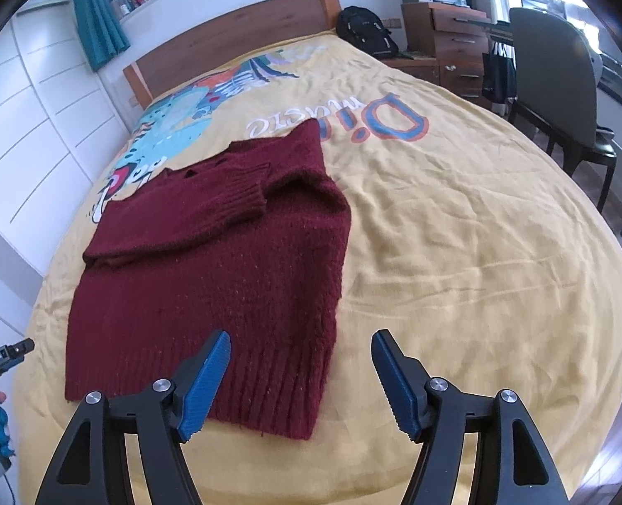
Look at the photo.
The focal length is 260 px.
Question: how far away is the spot at (503,204) from the camera in this shot
Answer in cm. Roughly is fine.
Answer: 25

Question: Given the spot at (366,304) and the spot at (303,92), return the one farther from the camera.
Answer: spot at (303,92)

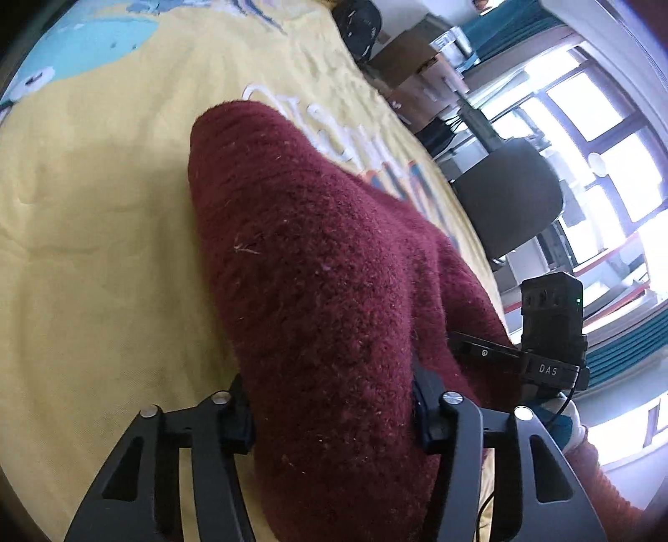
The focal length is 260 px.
Question: how far away is the spot at (414,415) from the camera in this shot
Answer in cm. Roughly is fine.
Answer: 8

Question: Given the spot at (483,94) and the spot at (296,97), return the one farther from the camera.
Answer: spot at (483,94)

